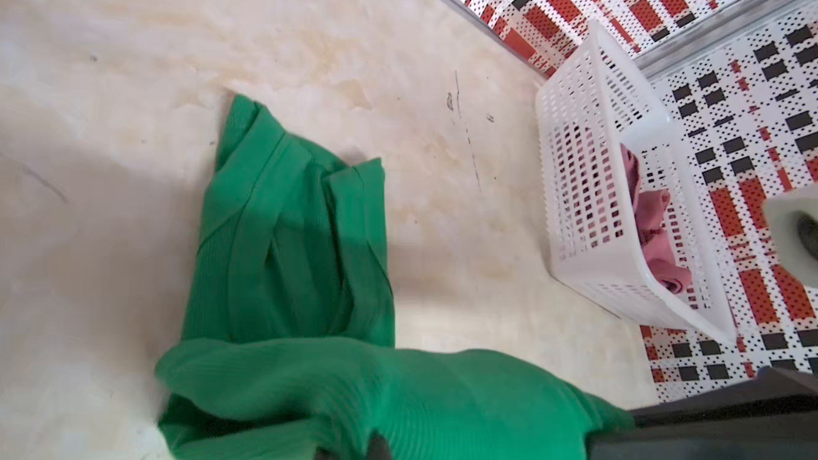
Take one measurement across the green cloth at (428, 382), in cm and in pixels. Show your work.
Real size ≈ 19.5 cm
Opposite edges: (196, 272), (585, 456)
Size in the image = √((585 - 196)² + (456 - 272)²) = 430 px
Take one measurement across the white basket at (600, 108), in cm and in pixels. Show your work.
Real size ≈ 33.5 cm
Opposite edges: (576, 51), (649, 324)
Size in the image = √((649 - 576)² + (324 - 51)²) = 283 px
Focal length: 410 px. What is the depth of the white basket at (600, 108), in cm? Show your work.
Depth = focal length × real size / size in the image = 410 × 33.5 / 283 = 48.5 cm
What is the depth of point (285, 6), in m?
0.34
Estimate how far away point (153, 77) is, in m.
0.25
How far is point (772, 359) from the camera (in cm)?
52.8
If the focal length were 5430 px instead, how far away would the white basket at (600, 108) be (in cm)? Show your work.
Depth = focal length × real size / size in the image = 5430 × 33.5 / 283 = 642.8 cm
